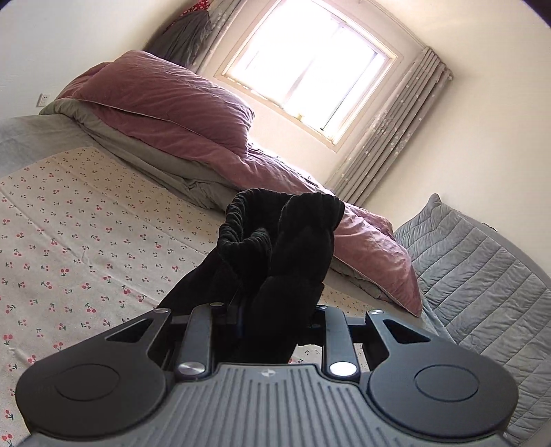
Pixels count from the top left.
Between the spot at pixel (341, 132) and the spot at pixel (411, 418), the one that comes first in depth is the spot at pixel (411, 418).
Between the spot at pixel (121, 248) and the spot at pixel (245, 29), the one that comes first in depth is the spot at pixel (121, 248).
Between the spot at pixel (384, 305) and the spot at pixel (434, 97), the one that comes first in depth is the spot at pixel (384, 305).
